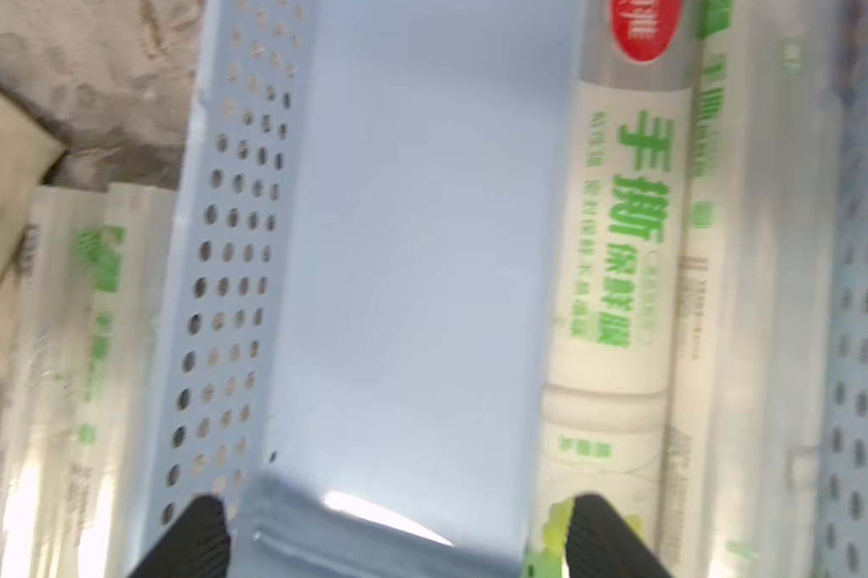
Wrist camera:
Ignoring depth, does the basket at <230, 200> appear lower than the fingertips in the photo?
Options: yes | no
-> no
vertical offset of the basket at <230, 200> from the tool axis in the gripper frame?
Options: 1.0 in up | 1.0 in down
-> 1.0 in down
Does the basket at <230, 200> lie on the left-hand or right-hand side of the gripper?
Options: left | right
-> left
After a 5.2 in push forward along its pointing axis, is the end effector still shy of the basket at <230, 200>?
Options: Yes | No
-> Yes
